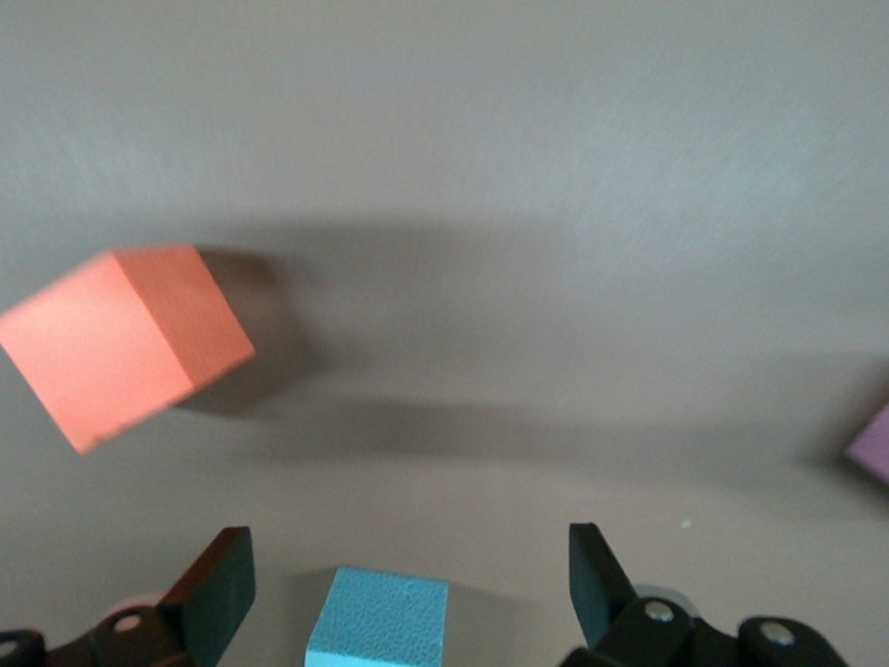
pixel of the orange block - x=127, y=341
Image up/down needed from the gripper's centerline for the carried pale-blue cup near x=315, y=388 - Not in the image
